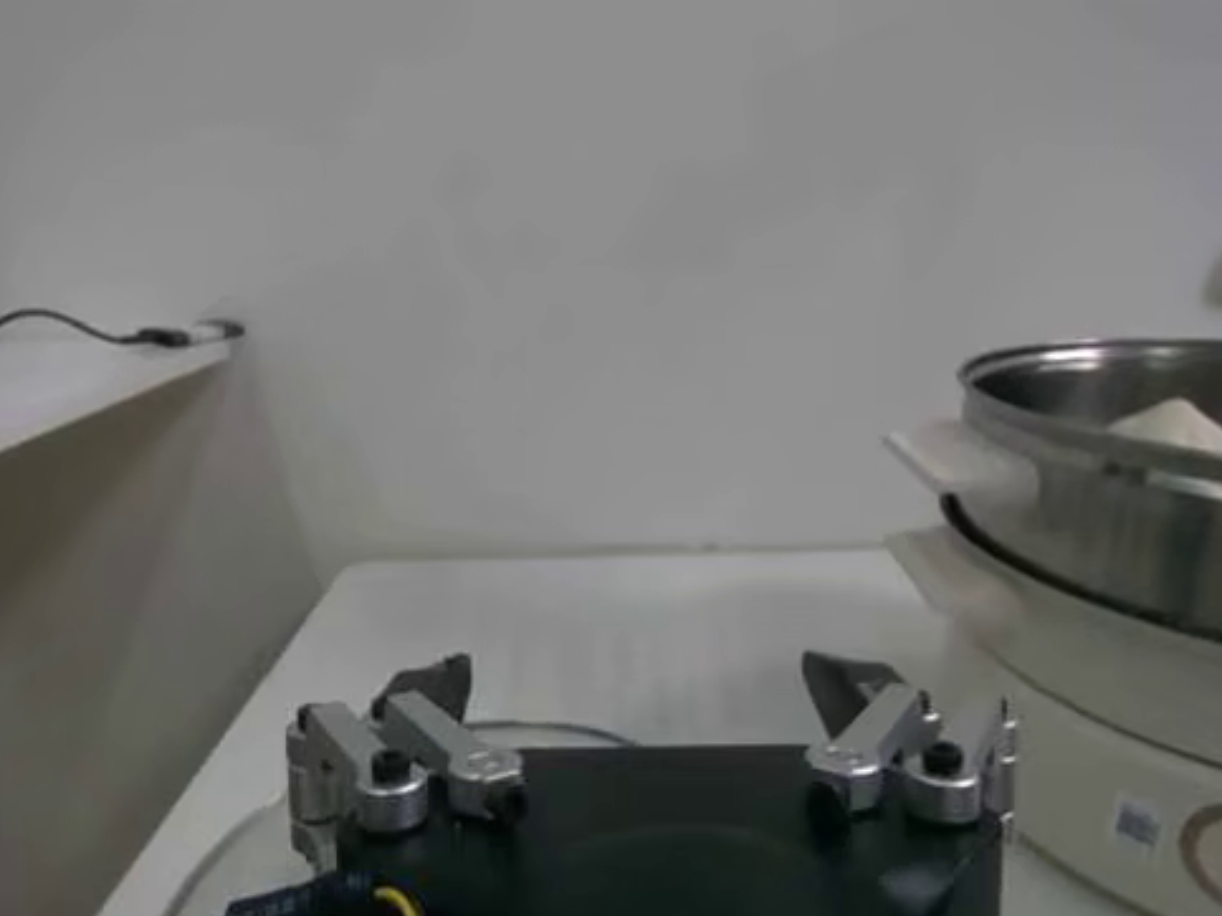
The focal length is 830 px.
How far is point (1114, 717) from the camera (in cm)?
35.2
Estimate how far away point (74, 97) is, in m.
0.664
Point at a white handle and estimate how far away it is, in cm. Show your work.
Position in the image: (947, 451)
Edge pixels: (895, 453), (1032, 463)
Size in pixels = √((1032 − 895)² + (463 − 453)²) = 137 px
True size ≈ 6.2 cm
Depth = focal length × true size / size in pixels = 830 × 6.2 / 137 = 37.6 cm
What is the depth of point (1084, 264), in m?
0.690
